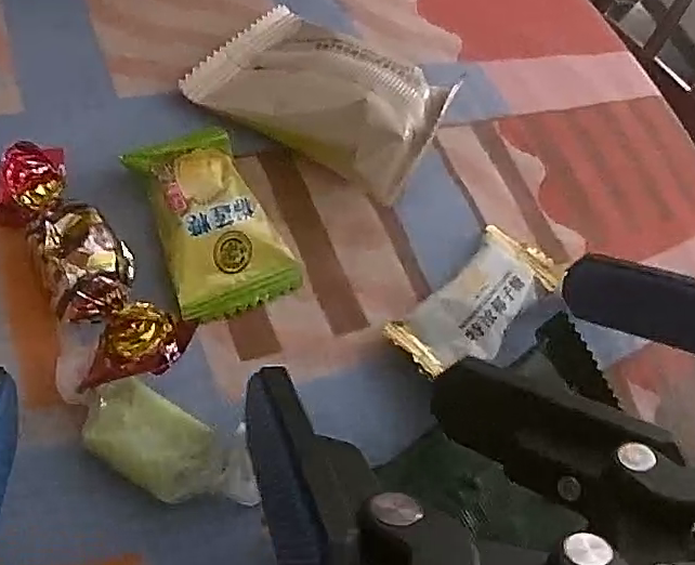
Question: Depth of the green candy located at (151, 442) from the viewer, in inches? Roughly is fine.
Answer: The depth of the green candy located at (151, 442) is 5 inches.

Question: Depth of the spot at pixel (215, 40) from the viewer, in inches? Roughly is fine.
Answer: The depth of the spot at pixel (215, 40) is 7 inches.

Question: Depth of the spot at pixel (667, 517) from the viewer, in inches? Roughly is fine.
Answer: The depth of the spot at pixel (667, 517) is 4 inches.

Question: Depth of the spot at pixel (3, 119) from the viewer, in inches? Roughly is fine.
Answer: The depth of the spot at pixel (3, 119) is 6 inches.

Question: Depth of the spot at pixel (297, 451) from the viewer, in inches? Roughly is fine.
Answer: The depth of the spot at pixel (297, 451) is 4 inches.

